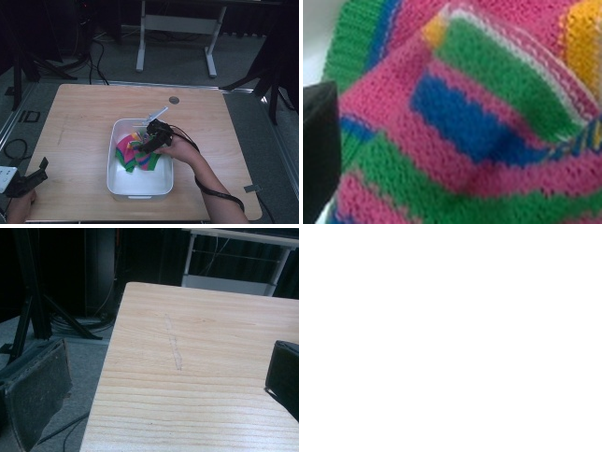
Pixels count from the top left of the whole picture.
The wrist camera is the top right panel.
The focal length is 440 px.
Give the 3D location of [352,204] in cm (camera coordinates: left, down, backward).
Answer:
(3.2, 3.0, -14.3)

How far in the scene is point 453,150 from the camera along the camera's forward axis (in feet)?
0.445

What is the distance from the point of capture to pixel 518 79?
5.40 inches

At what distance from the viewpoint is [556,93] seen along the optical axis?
0.149m

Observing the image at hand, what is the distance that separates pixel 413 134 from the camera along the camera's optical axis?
137 millimetres

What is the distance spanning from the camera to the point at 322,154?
9.0cm

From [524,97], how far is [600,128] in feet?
0.082

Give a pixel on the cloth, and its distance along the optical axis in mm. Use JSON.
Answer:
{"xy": [520, 150], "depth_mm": 149}

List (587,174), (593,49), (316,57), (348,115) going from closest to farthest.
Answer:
1. (587,174)
2. (593,49)
3. (348,115)
4. (316,57)

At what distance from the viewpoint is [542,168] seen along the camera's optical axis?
5.28 inches

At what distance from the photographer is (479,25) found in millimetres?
132

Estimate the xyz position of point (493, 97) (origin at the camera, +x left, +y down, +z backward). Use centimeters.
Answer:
(-1.3, -0.4, -13.4)

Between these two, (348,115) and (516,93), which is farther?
(348,115)

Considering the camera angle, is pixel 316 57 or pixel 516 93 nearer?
pixel 516 93

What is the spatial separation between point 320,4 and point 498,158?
10.1cm

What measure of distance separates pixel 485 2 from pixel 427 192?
0.085m

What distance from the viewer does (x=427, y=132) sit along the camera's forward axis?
0.135m

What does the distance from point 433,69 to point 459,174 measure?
0.034m
